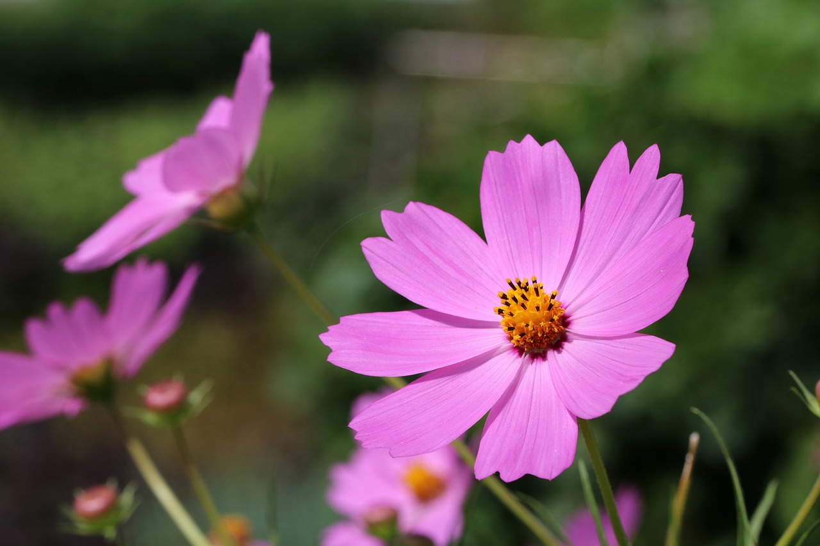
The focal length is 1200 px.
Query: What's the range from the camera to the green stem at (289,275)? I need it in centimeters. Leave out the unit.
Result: 24.7
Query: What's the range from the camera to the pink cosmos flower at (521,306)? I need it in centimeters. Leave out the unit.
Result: 23.0
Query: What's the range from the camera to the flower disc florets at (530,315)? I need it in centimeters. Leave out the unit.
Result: 22.9
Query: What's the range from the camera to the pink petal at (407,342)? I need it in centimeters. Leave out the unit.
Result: 21.8
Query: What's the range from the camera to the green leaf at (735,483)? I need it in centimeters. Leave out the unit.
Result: 21.2
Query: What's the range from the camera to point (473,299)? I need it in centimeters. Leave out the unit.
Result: 22.9
